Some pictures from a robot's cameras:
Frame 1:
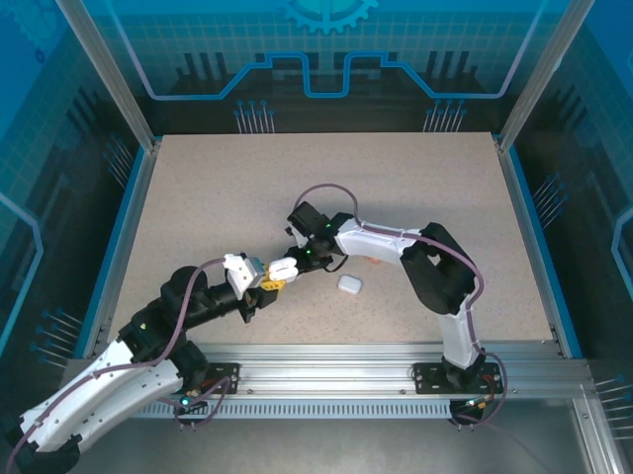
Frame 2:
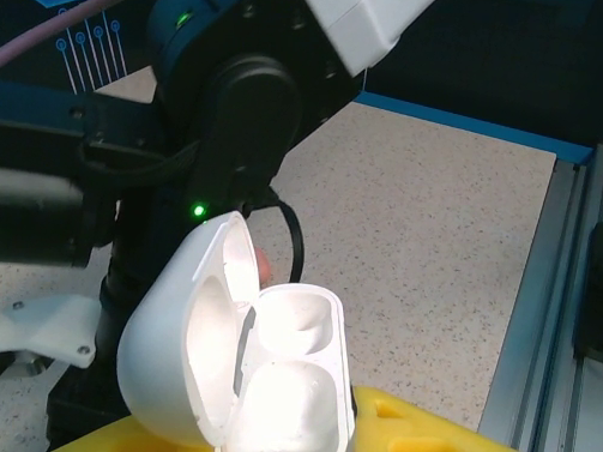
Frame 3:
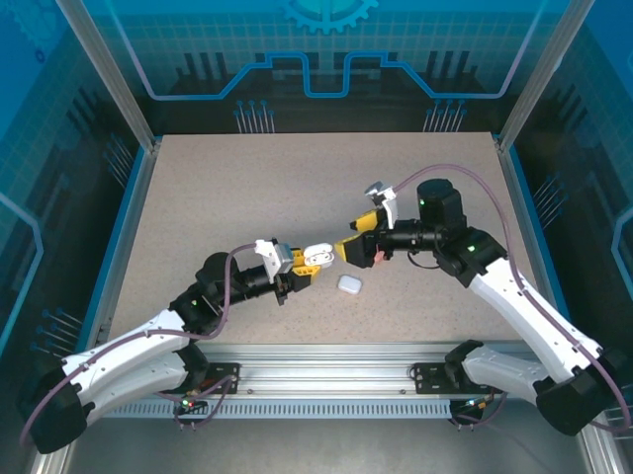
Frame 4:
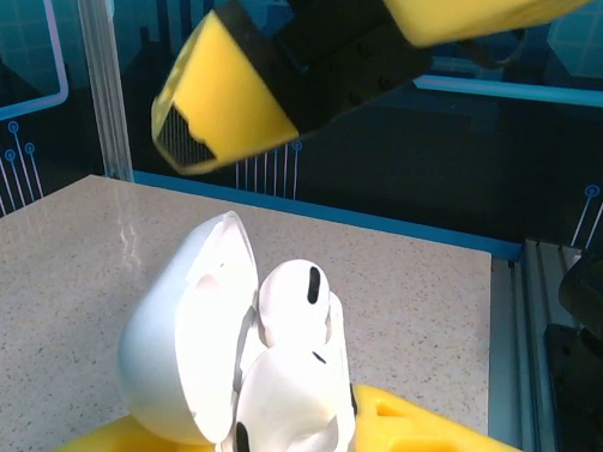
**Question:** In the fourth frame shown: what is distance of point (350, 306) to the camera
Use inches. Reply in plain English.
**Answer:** Its depth is about 21.1 inches.

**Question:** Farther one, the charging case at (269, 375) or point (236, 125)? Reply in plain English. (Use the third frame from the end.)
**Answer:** My answer is point (236, 125).

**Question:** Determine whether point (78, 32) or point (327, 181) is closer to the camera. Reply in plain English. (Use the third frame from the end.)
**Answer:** Point (327, 181) is closer to the camera.

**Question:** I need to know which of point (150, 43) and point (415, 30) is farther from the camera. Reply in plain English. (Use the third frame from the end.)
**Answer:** Point (415, 30) is the more distant one.

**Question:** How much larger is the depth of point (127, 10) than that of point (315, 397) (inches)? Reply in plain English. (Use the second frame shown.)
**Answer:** Estimated 28.1 inches.

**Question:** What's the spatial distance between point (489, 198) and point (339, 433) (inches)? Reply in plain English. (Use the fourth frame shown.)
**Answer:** Straight line: 27.0 inches.

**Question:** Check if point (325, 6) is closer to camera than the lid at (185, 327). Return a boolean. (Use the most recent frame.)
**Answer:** false

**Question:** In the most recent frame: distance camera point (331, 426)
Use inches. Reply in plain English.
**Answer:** It's 2.7 inches away.

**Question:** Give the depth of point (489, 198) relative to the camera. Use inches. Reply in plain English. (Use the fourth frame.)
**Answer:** Point (489, 198) sits about 27.3 inches away.

